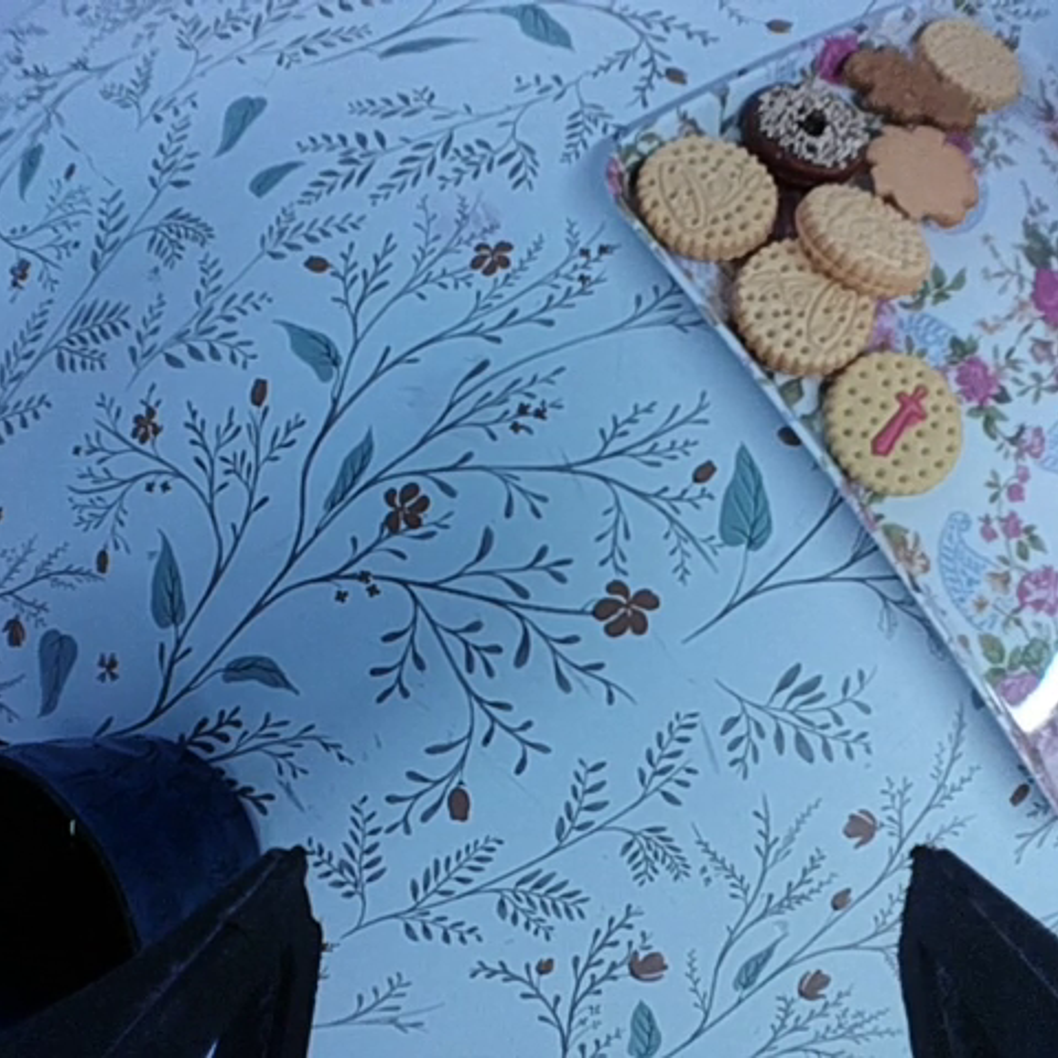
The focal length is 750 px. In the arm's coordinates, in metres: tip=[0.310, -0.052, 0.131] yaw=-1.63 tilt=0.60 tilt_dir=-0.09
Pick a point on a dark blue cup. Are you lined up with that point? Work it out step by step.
Dark blue cup: pixel (62, 854)
Where the gripper would land if it went straight down: (600, 753)
Offset right in the picture ~ -0.160 m
Offset up in the picture ~ -0.037 m
Picture right, in the arm's axes = (cos(yaw), sin(yaw)) = (cos(-1.63), sin(-1.63)) = (-0.059, -0.998)
Picture up, in the arm's axes = (-sin(yaw), cos(yaw)) = (0.998, -0.059)
Move = offset right * picture right + offset up * picture up = -0.160 * (-0.059, -0.998) + (-0.037) * (0.998, -0.059) = (-0.027, 0.162) m
Target = tip + move = (0.310, -0.052) + (-0.027, 0.162) = (0.283, 0.110) m
Length of the move = sqrt((-0.027)**2 + 0.162**2) = 0.164 m
Lined up (within 0.02 m)? 0.164 >= 0.02, so no
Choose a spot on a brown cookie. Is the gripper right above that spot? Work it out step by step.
Brown cookie: pixel (924, 175)
Where the gripper would land if it went straight down: (600, 753)
Offset right in the picture ~ 0.116 m
Offset up in the picture ~ 0.195 m
Picture right, in the arm's axes = (cos(yaw), sin(yaw)) = (cos(-1.63), sin(-1.63)) = (-0.059, -0.998)
Picture up, in the arm's axes = (-sin(yaw), cos(yaw)) = (0.998, -0.059)
Move = offset right * picture right + offset up * picture up = 0.116 * (-0.059, -0.998) + 0.195 * (0.998, -0.059) = (0.188, -0.127) m
Target = tip + move = (0.310, -0.052) + (0.188, -0.127) = (0.498, -0.179) m
Length of the move = sqrt(0.188**2 + (-0.127)**2) = 0.227 m
Lined up (within 0.02 m)? 0.227 >= 0.02, so no
